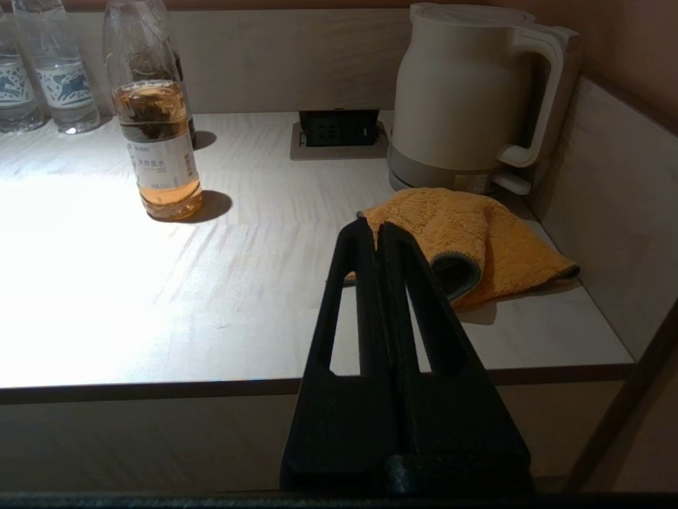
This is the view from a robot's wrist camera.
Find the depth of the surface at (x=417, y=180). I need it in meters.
0.499

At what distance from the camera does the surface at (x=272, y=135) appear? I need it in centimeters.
66.7

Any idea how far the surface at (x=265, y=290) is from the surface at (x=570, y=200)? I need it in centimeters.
28.9

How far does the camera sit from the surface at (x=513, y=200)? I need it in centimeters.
50.9

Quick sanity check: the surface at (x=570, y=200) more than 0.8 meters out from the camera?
no

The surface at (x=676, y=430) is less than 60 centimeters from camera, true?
yes

